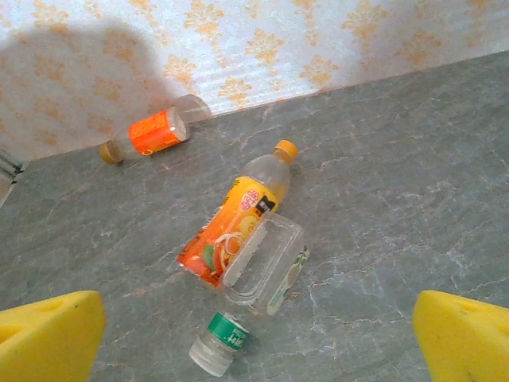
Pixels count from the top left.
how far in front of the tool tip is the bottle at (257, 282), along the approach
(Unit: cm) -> 16 centimetres
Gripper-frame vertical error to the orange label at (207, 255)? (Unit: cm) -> down 13 centimetres
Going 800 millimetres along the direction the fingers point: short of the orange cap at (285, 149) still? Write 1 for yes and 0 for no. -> 0
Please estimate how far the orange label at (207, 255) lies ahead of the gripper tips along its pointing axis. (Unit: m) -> 0.19 metres
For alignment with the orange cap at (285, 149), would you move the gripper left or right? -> right
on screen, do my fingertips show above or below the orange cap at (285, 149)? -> below
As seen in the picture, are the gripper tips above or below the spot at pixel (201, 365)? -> above
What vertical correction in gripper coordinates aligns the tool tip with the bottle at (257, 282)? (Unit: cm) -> down 14 centimetres
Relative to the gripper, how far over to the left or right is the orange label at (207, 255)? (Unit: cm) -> left 5 centimetres
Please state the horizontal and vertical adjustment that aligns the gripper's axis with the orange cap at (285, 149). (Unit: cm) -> right 3 centimetres; down 6 centimetres
